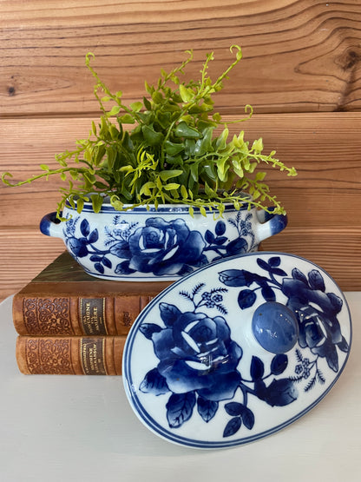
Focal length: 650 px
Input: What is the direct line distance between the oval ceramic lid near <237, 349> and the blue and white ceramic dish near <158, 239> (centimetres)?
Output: 14.5 centimeters
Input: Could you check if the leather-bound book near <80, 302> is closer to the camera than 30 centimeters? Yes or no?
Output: no
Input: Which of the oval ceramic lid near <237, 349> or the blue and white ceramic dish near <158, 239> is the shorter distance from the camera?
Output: the oval ceramic lid
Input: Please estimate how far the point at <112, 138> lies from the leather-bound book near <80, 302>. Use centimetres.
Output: 16.1 centimeters
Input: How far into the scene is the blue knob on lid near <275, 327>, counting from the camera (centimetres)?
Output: 51.4 centimeters
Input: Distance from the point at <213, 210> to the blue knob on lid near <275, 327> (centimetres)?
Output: 15.1 centimeters
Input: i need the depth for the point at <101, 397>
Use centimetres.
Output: 60.1 centimeters
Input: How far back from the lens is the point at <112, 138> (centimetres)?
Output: 62.6 centimeters
